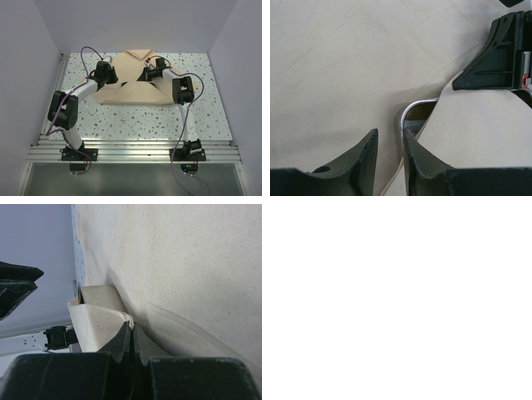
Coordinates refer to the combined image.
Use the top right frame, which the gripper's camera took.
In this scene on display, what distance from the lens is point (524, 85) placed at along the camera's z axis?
9.30 inches

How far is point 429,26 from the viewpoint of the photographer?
0.899 ft

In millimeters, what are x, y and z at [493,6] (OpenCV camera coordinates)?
(168, -167, 324)

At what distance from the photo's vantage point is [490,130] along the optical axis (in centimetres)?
27.0

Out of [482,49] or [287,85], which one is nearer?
[287,85]

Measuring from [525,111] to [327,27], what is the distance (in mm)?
314

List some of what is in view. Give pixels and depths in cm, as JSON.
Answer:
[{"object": "printed packet", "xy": [413, 126], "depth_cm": 24.9}]

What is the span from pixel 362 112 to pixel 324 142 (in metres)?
0.06

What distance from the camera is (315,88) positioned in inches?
8.45

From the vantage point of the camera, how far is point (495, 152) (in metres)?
0.27

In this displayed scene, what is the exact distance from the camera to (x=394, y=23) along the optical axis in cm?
25.4

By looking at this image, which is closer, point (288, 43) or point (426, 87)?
point (288, 43)

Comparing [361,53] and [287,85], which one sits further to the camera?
[361,53]

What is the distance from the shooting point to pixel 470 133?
0.26m

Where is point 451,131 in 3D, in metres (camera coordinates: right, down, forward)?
(0.070, 0.046, 0.244)

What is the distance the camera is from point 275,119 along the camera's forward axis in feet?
0.65

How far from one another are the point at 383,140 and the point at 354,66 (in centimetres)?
10.7

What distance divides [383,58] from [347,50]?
1.90 inches
